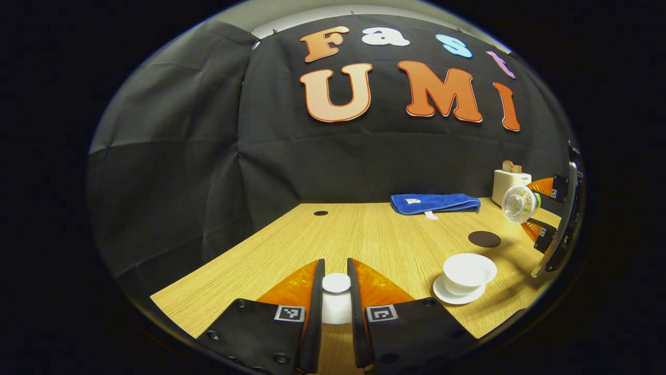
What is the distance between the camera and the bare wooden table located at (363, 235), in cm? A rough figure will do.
44

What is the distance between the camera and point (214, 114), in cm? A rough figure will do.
46

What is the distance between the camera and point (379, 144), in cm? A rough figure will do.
62

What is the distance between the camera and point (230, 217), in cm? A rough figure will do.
58

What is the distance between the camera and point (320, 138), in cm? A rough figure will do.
65

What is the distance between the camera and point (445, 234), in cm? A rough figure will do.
37

